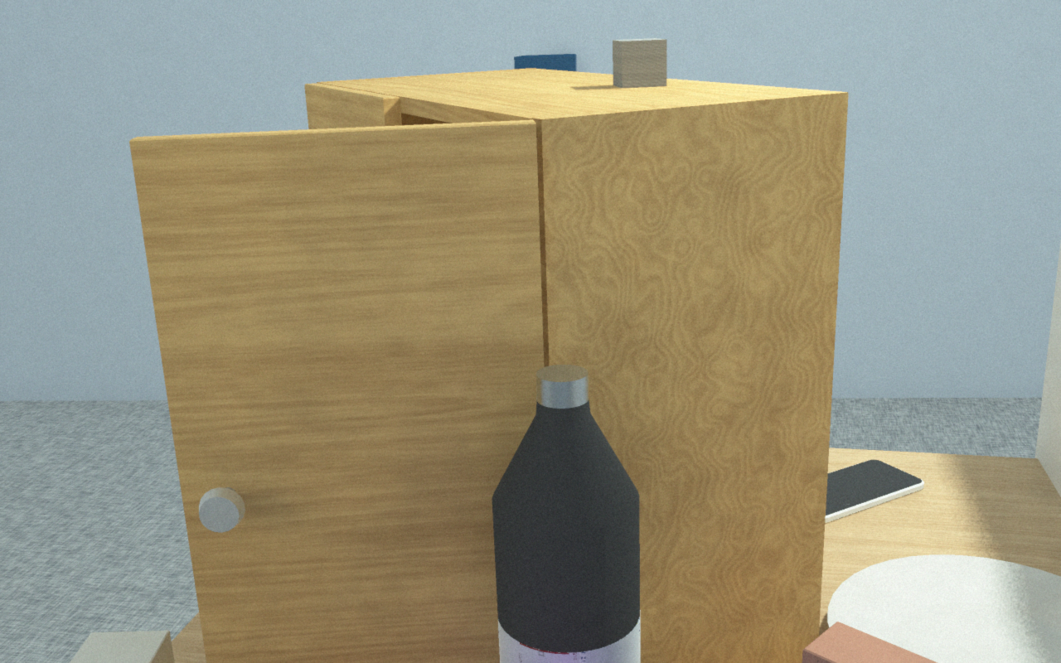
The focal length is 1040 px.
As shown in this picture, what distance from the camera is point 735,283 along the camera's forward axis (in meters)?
0.710

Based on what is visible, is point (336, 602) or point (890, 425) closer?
point (336, 602)

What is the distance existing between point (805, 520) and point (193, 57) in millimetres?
3204

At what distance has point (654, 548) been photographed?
0.737 meters

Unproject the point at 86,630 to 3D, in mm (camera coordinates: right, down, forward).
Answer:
(-1040, 700, 2441)

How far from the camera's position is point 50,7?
11.462ft

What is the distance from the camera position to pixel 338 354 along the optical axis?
63.8 cm

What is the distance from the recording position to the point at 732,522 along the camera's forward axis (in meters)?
0.765

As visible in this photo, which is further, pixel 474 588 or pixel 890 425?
pixel 890 425

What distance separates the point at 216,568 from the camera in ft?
2.214

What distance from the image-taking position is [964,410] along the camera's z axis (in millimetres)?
3530

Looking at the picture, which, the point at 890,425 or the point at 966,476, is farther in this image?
the point at 890,425

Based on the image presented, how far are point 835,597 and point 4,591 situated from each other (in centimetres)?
238.4

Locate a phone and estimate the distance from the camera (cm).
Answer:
(866, 487), 111.6 cm

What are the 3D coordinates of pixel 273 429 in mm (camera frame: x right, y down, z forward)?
(-160, 61, 650)

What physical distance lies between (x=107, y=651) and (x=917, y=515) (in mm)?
771

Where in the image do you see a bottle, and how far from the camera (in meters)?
[566,537], 0.581 meters

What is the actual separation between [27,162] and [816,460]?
11.678 feet

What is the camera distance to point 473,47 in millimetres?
3421
